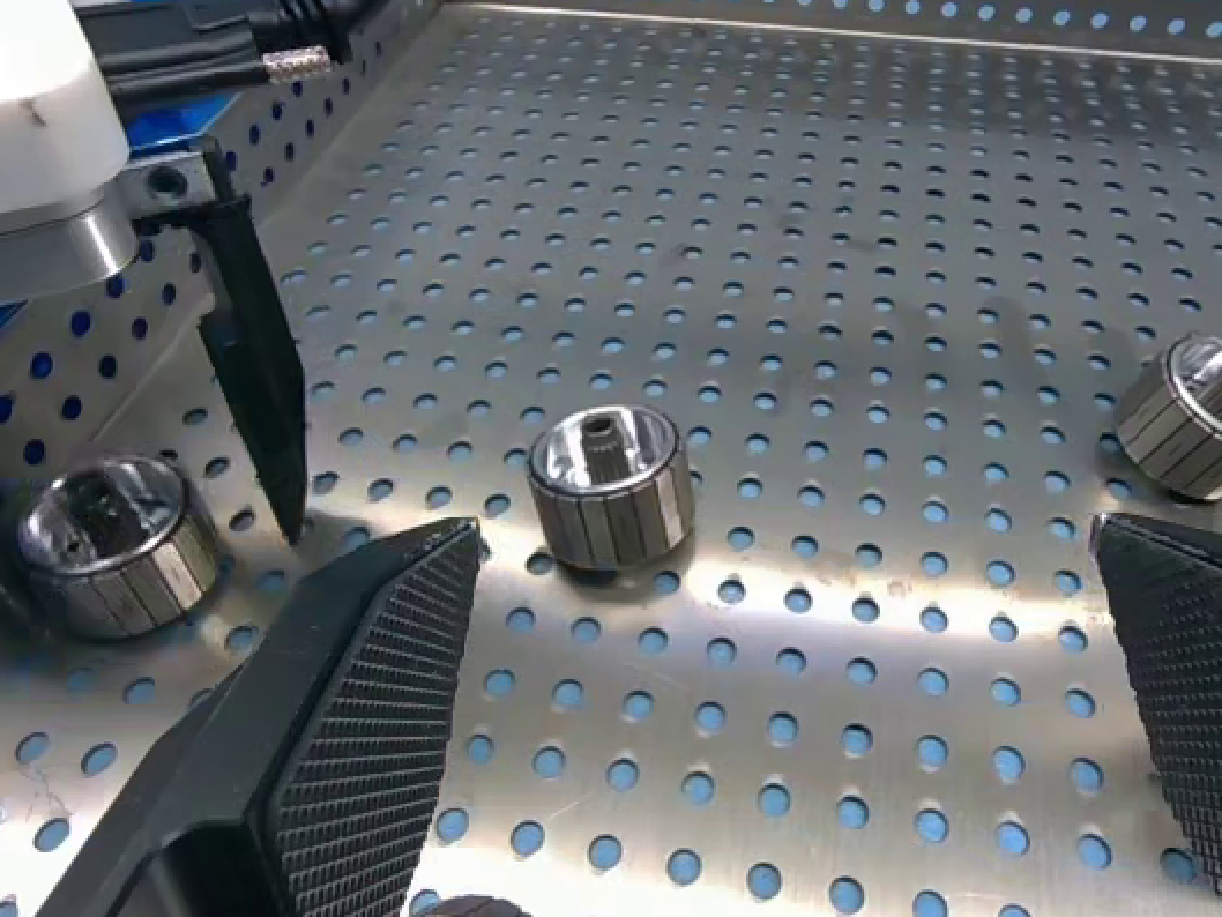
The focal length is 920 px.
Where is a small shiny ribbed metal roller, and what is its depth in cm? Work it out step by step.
Pixel: (611, 470)
Endpoints: (593, 410), (632, 567)
Apparent size = sqrt((632 - 593)^2 + (567 - 410)^2) = 162 px
Real size: about 3.9 cm
Distance = focal length * real size / apparent size = 920 * 3.9 / 162 = 22.1 cm
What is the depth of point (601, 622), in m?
0.218
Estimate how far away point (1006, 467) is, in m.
0.252
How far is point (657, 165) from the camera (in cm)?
35.1
